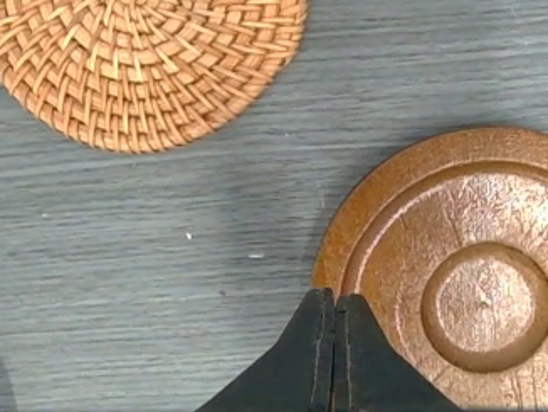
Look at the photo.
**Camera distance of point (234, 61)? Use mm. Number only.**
198

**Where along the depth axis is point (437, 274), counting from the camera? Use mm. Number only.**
196

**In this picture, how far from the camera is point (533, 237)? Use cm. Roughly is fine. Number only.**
19

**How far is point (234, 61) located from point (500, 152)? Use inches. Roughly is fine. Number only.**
3

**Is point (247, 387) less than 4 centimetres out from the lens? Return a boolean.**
false

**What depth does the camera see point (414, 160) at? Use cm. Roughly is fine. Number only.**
19

